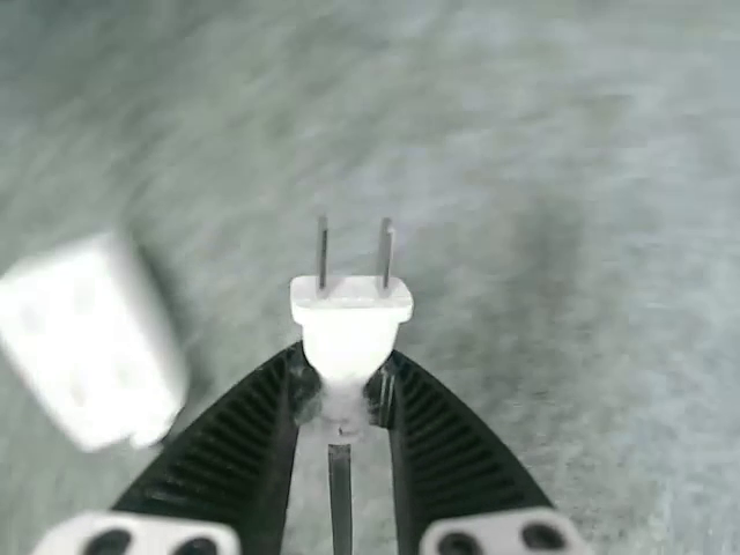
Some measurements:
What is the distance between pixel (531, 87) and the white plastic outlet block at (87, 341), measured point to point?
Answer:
Around 14.9 cm, point to point.
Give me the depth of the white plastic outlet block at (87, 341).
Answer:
Depth: 15.2 cm.
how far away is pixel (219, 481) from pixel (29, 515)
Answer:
Around 12.4 cm, point to point.
